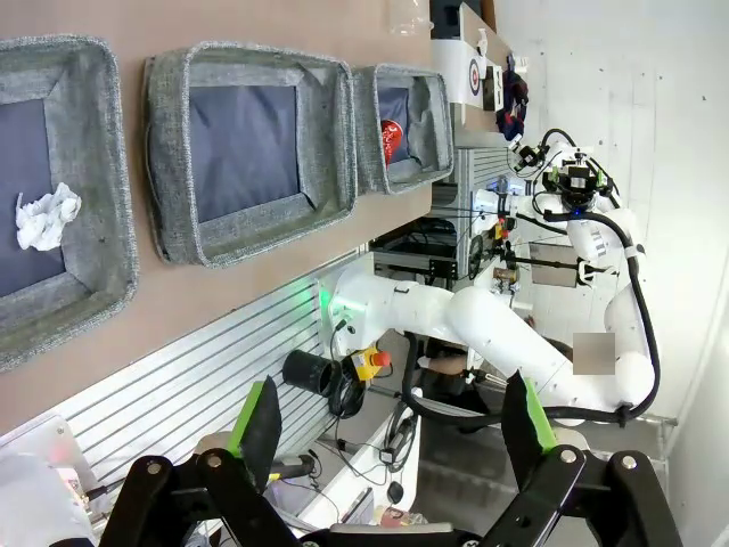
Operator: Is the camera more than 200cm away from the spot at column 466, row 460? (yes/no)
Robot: Yes
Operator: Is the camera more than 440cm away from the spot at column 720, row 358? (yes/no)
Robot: No
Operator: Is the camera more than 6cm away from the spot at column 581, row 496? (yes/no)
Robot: Yes
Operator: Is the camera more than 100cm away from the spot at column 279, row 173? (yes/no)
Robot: No
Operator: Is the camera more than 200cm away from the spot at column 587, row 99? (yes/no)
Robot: Yes
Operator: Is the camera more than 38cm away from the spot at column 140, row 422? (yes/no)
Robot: Yes
